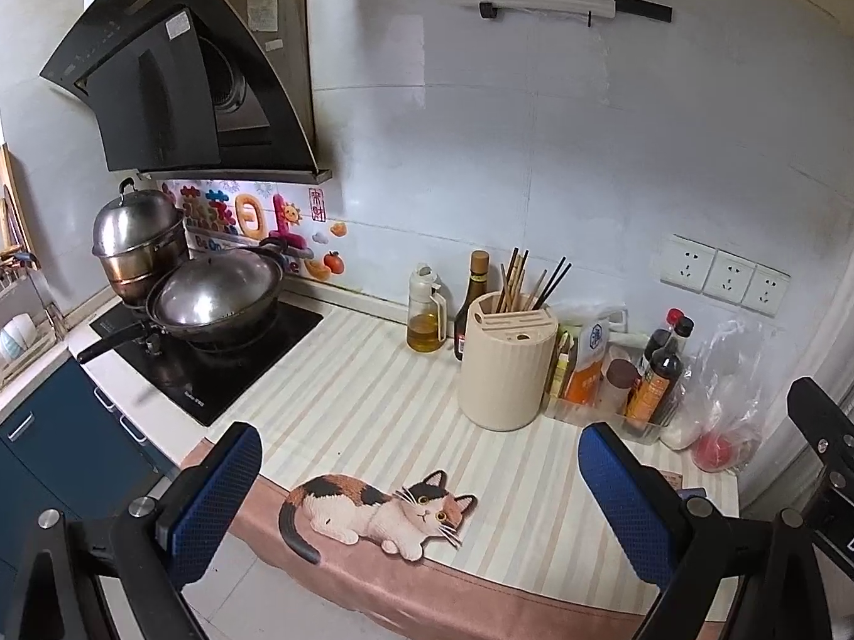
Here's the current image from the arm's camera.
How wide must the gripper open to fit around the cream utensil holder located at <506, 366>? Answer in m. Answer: 0.14 m
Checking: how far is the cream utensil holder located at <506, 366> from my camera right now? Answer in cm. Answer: 57 cm
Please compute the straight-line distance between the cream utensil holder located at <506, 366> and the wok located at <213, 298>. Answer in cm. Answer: 59 cm
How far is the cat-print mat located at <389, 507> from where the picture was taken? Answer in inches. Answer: 21 in
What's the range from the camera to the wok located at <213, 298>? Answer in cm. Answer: 72 cm
